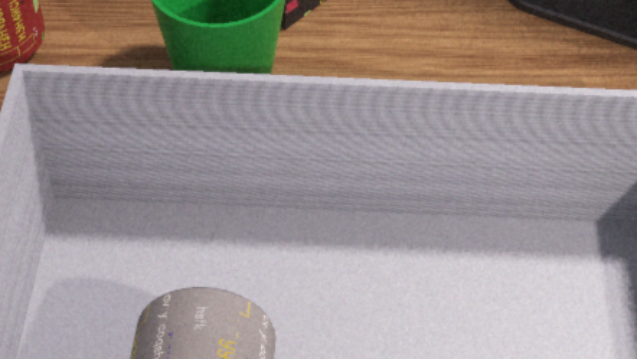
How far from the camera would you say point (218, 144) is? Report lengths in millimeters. Approximately 691 mm
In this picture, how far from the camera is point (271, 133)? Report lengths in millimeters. Approximately 680 mm
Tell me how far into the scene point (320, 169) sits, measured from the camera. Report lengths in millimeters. Approximately 705 mm
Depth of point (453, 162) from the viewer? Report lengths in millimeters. Approximately 694 mm
